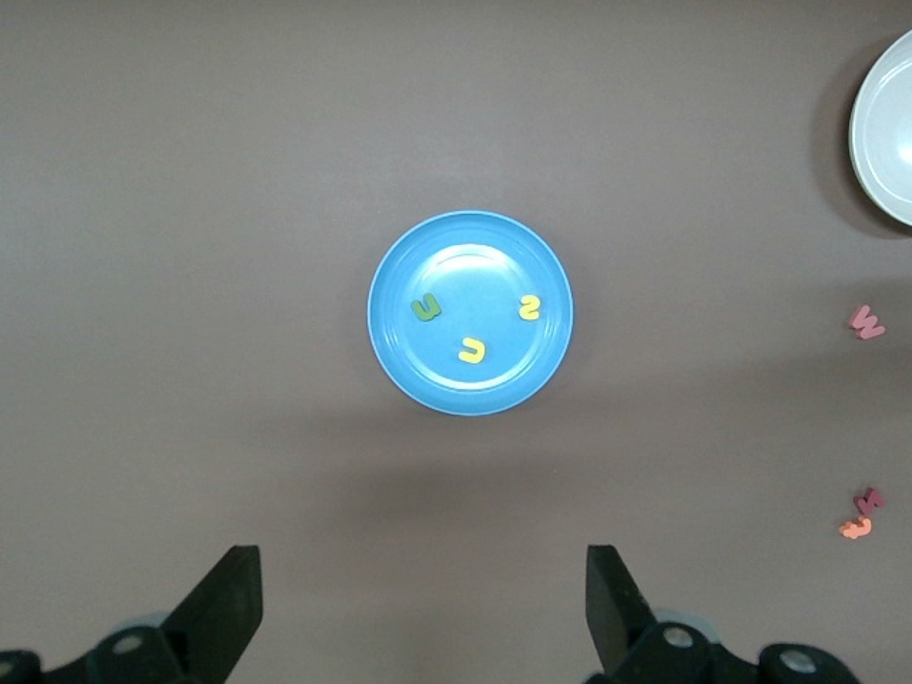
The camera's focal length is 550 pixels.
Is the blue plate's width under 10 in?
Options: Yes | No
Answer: Yes
